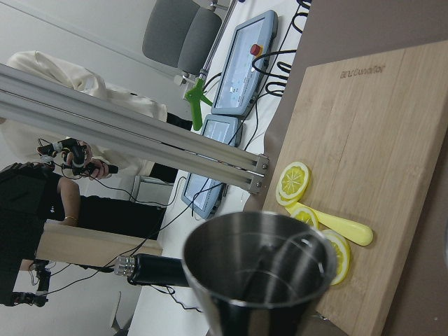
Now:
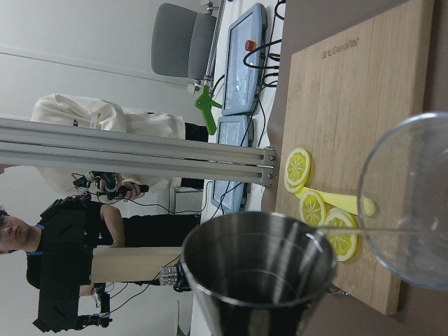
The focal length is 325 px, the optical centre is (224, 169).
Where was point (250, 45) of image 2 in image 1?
[256, 49]
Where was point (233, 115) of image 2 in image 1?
[223, 115]
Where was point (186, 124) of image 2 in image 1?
[168, 114]
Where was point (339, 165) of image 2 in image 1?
[341, 187]
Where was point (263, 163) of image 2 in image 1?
[255, 170]
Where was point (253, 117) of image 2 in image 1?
[244, 122]
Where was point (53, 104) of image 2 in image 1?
[31, 62]
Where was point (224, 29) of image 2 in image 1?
[230, 28]
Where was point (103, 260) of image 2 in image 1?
[54, 237]
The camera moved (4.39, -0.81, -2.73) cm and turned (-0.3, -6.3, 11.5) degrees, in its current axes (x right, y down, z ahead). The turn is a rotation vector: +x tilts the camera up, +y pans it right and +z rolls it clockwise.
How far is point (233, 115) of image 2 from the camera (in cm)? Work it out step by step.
In image 1: (223, 115)
Lens distortion: small
With the camera's turn undone = (223, 115) rotated by (0.3, 6.3, -11.5) degrees = (248, 111)
Disparity in x = 248 - 233 = 15 px
Pixels from centre = 248 - 224 = 24 px
Depth = (focal length · move right - pixels from centre · move ahead) / disparity = (325 · 4.39 - 24 · (-2.73)) / 15 = (1426.75 - (-65.52)) / 15 = 1492.27 / 15 = 99.5 cm
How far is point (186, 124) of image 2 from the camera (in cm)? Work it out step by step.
In image 1: (168, 114)
Lens distortion: small
With the camera's turn undone = (168, 114) rotated by (0.3, 6.3, -11.5) degrees = (194, 122)
Disparity in x = 194 - 186 = 8 px, too small to triangulate
Depth by eye ≈ 150.7 cm
